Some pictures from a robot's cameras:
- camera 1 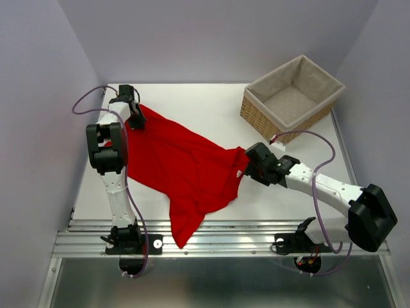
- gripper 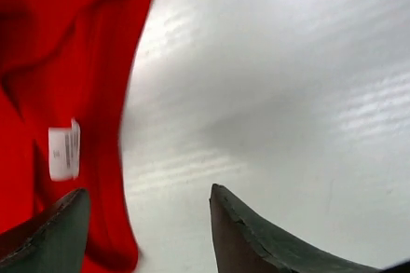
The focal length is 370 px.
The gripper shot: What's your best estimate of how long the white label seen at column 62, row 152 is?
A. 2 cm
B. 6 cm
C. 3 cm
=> C
